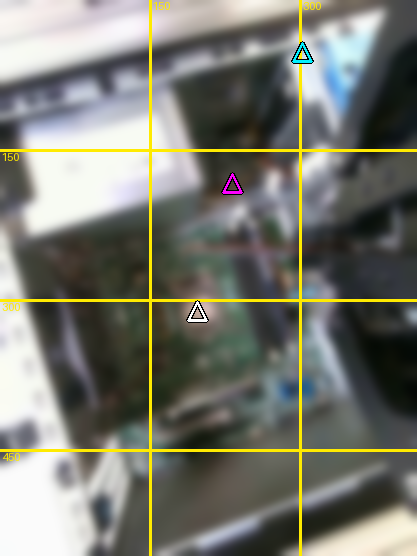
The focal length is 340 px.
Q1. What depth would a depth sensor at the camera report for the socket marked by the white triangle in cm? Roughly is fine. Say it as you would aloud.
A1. Thirty-nine centimetres.

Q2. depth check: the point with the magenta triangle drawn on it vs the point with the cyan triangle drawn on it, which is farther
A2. The point with the magenta triangle drawn on it.

